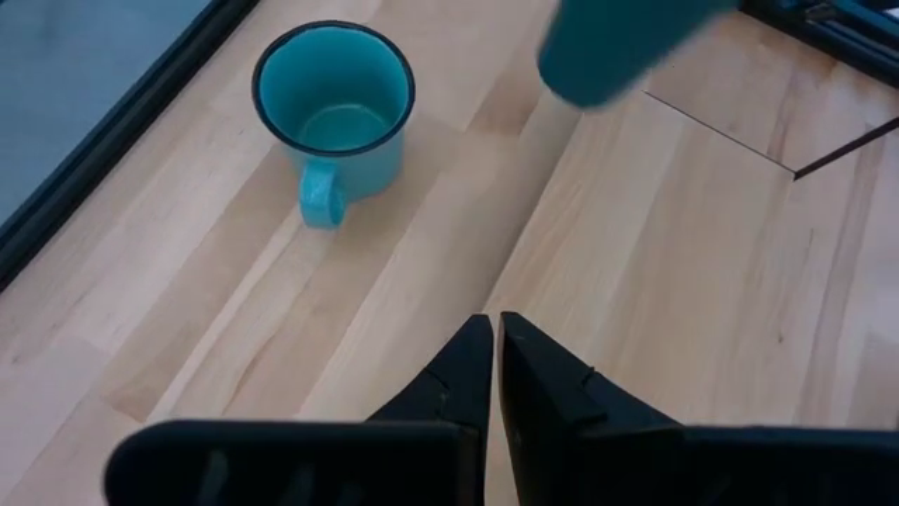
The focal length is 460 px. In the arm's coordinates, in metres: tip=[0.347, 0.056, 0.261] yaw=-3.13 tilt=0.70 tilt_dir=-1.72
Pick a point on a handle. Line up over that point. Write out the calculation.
Handle: pixel (323, 203)
Where the gripper would land: (422, 395)
Offset right in the image ≈ -0.079 m
Offset up in the image ≈ 0.129 m
Image right, in the arm's axes = (cos(yaw), sin(yaw)) = (cos(-3.13), sin(-3.13)) = (-1.000, -0.012)
Image up, in the arm's axes = (-sin(yaw), cos(yaw)) = (0.012, -1.000)
Move = offset right × image right + offset up × image up = -0.079 × (-1.000, -0.012) + 0.129 × (0.012, -1.000) = (0.081, -0.128) m
Target = tip + move = (0.347, 0.056) + (0.081, -0.128) = (0.428, -0.072) m
Length of the move = √(0.081² + (-0.128)²) = 0.151 m
Lined up already (within 0.02 m)? 0.151 ≥ 0.02, so no
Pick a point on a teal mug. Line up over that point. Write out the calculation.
Teal mug: pixel (332, 76)
Where the gripper would land: (422, 395)
Offset right in the image ≈ -0.085 m
Offset up in the image ≈ 0.252 m
Image right, in the arm's axes = (cos(yaw), sin(yaw)) = (cos(-3.13), sin(-3.13)) = (-1.000, -0.012)
Image up, in the arm's axes = (-sin(yaw), cos(yaw)) = (0.012, -1.000)
Move = offset right × image right + offset up × image up = -0.085 × (-1.000, -0.012) + 0.252 × (0.012, -1.000) = (0.088, -0.251) m
Target = tip + move = (0.347, 0.056) + (0.088, -0.251) = (0.435, -0.195) m
Length of the move = √(0.088² + (-0.251)²) = 0.266 m
Lined up already (within 0.02 m)? 0.266 ≥ 0.02, so no
